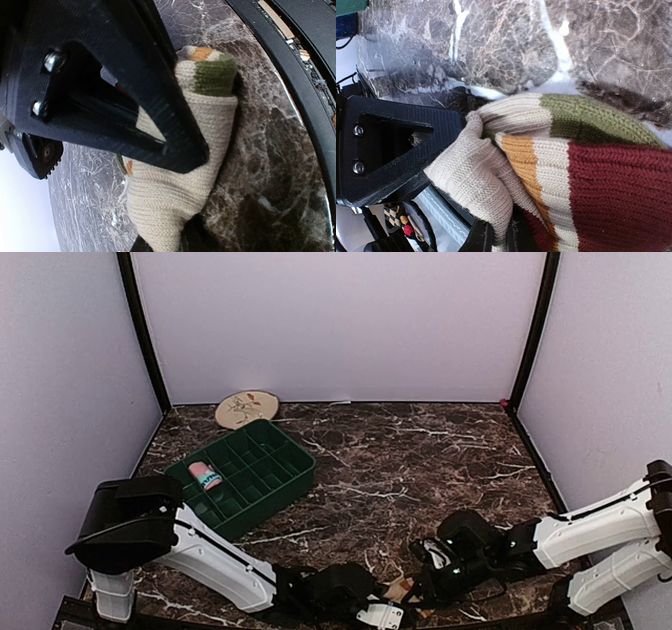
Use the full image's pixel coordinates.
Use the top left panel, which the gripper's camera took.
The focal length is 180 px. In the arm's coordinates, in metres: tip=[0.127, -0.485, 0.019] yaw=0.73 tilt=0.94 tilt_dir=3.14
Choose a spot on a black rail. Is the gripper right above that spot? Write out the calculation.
Black rail: at (310, 105)
Spot straight below the gripper: (167, 222)
Gap right in the picture ~ 0.073 m
Gap up in the picture ~ 0.054 m
Picture right, in the arm's axes = (cos(yaw), sin(yaw)) = (cos(0.73), sin(0.73)) = (0.745, 0.667)
Picture up, in the arm's axes = (-sin(yaw), cos(yaw)) = (-0.667, 0.745)
Move = gap right * picture right + gap up * picture up = 0.073 * (0.745, 0.667) + 0.054 * (-0.667, 0.745) = (0.018, 0.089) m
Goal = tip + move = (0.127, -0.485) + (0.018, 0.089) = (0.145, -0.396) m
Distance to move = sqrt(0.018**2 + 0.089**2) = 0.091 m
Lined up (within 0.02 m)? 0.091 >= 0.02, so no
